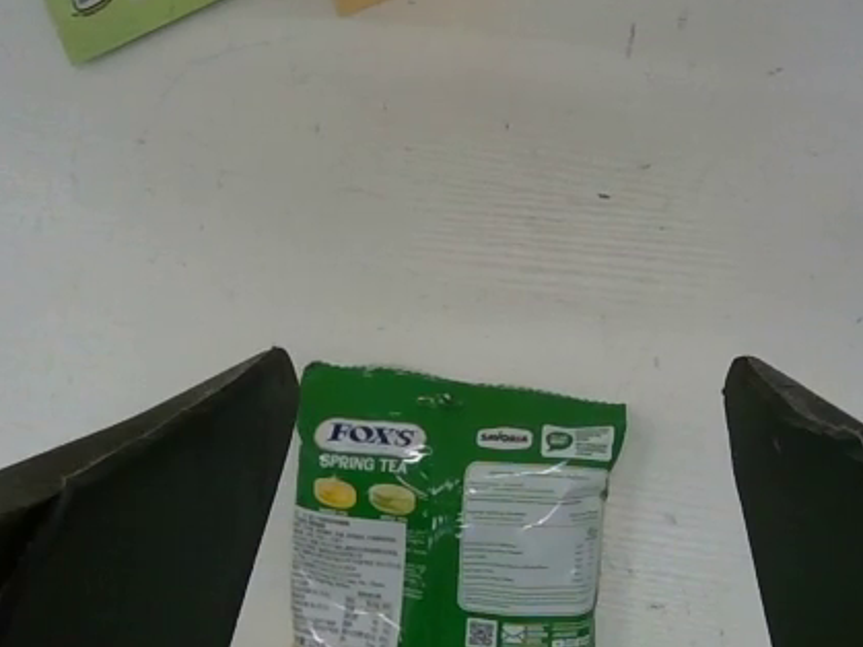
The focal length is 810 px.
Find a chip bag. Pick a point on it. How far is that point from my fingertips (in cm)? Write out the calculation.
Where the fingertips would meet: at (508, 374), depth ≈ 14.9 cm
Chip bag: at (450, 584), depth ≈ 31.1 cm
Forward = object depth - fingertip depth = 31.1 - 14.9 = 16.2 cm
Right of the fingertips ≈ -2.9 cm
Down from the fingertips ≈ 9.9 cm
Distance = √(forward² + right² + down²) = √(16.2² + (-2.9)² + 9.9²) = 19.2 cm
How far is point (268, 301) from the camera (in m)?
0.345
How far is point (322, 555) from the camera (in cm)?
32.1
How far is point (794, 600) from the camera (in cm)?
11.2
